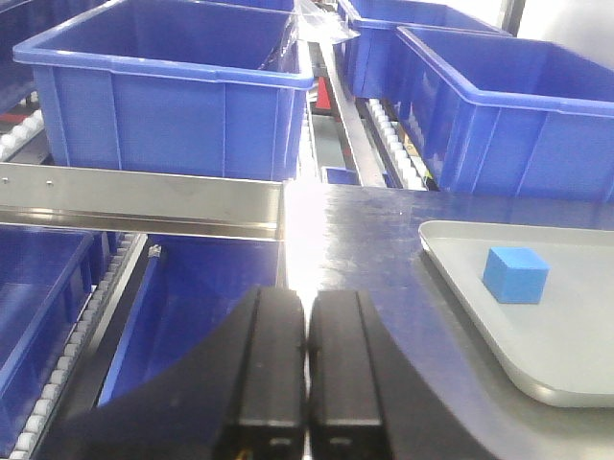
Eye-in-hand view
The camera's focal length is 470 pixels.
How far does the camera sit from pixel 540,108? Around 0.59 metres.
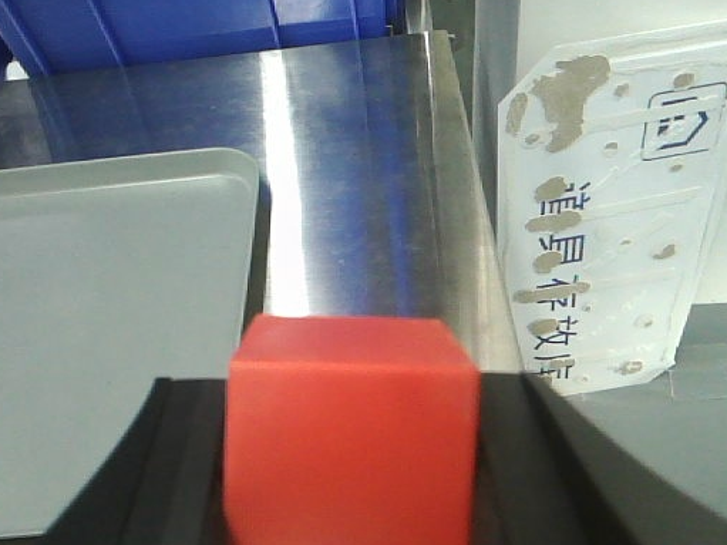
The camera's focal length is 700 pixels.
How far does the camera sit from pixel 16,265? Around 0.41 metres.
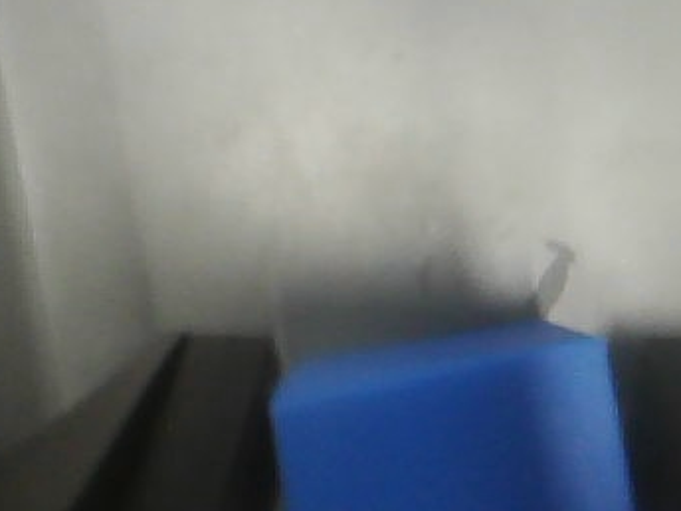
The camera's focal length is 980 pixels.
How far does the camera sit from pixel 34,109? Around 0.13 metres.
